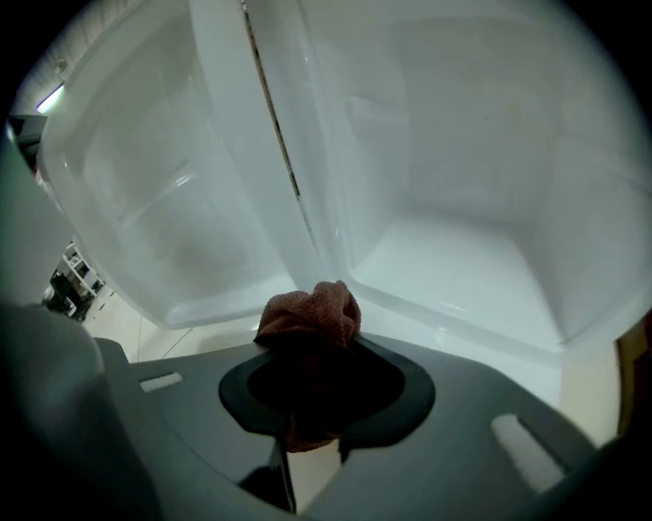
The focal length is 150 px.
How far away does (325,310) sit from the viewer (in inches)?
3.41

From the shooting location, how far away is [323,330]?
0.083m

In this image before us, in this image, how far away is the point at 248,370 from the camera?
5.4cm

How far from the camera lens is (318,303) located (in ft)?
0.296

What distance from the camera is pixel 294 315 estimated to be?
0.290ft

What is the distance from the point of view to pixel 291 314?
3.52 inches

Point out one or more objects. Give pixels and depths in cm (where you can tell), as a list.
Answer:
- open cabinet [458, 266]
- dark red cloth [311, 314]: 8.6 cm

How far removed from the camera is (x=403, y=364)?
0.059 m
